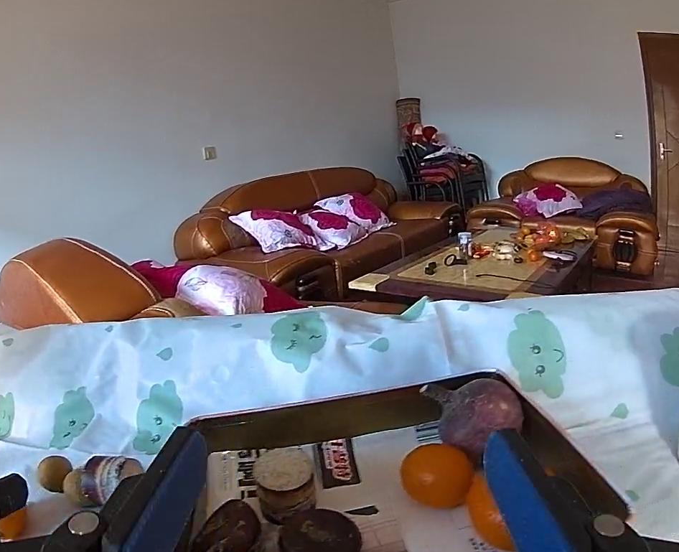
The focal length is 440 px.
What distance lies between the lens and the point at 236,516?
0.597 ft

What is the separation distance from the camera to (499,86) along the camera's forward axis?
391.0 cm

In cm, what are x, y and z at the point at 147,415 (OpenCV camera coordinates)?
(-15.0, 10.6, 30.7)

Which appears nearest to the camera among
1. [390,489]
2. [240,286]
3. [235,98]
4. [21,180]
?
[390,489]

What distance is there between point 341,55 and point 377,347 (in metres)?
4.084

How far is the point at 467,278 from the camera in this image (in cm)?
165.4

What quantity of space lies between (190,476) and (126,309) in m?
1.189

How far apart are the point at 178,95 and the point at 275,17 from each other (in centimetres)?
120.8

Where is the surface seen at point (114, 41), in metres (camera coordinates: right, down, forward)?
(-1.368, -1.470, 2.181)

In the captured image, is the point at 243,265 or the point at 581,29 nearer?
the point at 243,265

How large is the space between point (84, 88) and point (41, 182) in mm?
606

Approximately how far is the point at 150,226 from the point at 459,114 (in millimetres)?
3230

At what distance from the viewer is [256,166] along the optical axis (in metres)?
3.148

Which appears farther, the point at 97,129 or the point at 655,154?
the point at 655,154

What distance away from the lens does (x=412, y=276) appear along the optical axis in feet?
5.779

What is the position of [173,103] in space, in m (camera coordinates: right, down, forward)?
(-1.070, -1.141, 2.572)

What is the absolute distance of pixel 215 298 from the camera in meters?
1.352

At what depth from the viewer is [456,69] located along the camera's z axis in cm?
412.1

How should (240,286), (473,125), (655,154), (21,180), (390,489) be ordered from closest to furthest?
(390,489), (240,286), (21,180), (655,154), (473,125)

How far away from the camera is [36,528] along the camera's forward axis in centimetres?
20.0

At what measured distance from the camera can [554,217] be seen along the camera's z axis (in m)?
2.993

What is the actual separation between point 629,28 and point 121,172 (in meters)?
4.369

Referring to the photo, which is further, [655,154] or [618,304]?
[655,154]
